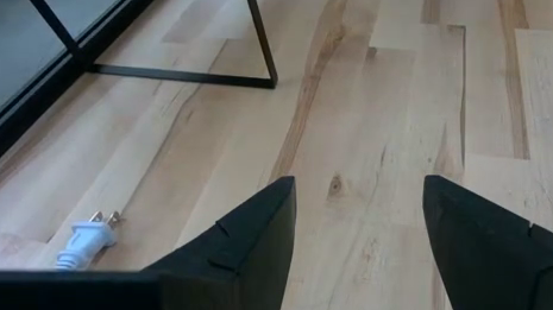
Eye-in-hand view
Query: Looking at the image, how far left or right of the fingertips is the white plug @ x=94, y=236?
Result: left 15.3 cm
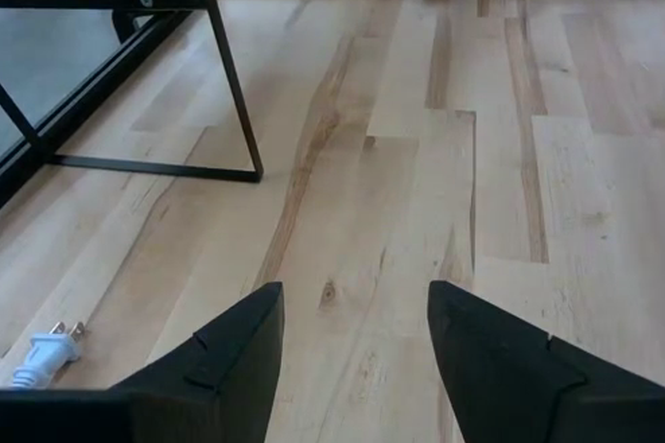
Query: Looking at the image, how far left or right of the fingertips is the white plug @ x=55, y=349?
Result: left 15.3 cm
